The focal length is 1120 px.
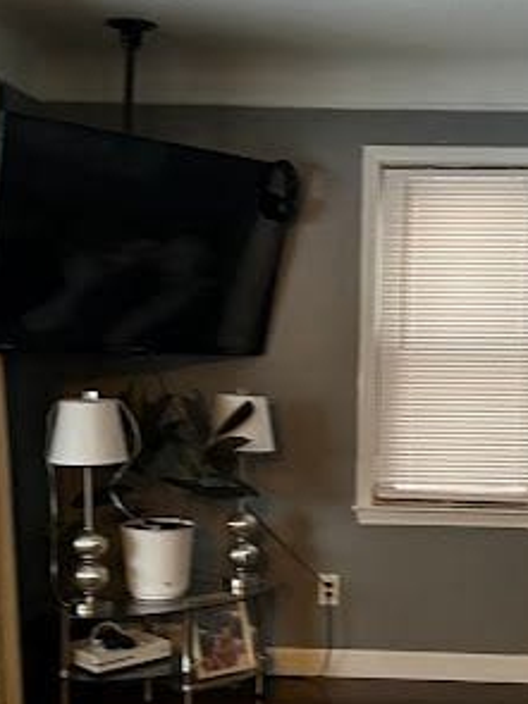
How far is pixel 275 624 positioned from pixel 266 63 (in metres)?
2.07

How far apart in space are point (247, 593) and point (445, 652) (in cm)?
84

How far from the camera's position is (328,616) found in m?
4.17

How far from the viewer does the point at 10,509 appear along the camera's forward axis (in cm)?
344

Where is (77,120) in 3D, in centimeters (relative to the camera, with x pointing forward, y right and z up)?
(427, -68, 85)

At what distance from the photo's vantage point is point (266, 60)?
13.4ft

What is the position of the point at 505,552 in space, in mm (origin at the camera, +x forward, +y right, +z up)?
(4072, 902, -751)

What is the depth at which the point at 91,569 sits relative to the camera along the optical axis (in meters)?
3.63

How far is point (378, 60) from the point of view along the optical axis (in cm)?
402

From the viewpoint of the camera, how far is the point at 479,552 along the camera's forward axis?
13.4 ft

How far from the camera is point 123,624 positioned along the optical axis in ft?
12.9

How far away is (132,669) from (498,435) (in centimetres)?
155

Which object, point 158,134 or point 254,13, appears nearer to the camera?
point 254,13

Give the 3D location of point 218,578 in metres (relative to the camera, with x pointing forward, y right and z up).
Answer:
(4.20, -0.17, -0.86)

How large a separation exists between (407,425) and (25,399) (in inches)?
54.2

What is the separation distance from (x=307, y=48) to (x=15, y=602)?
208 cm

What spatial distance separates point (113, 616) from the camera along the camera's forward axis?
3.60m

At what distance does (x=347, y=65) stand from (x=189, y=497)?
168cm

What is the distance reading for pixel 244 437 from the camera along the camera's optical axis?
389cm
